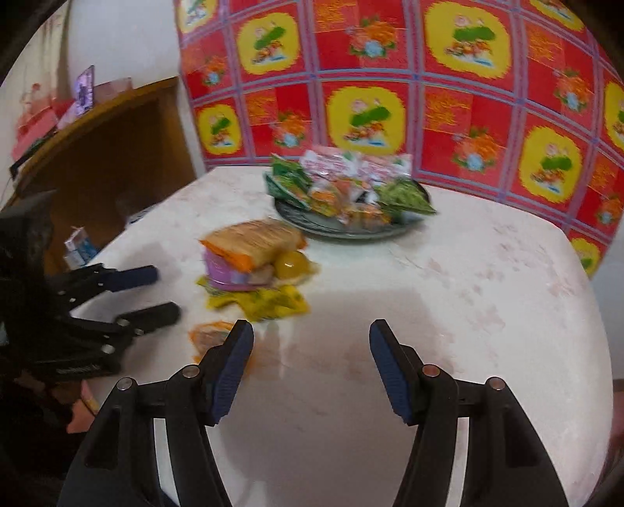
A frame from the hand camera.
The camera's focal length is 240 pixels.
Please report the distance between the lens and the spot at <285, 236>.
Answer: 186 millimetres
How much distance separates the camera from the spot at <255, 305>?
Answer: 151 millimetres
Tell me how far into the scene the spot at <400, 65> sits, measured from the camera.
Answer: 217 millimetres
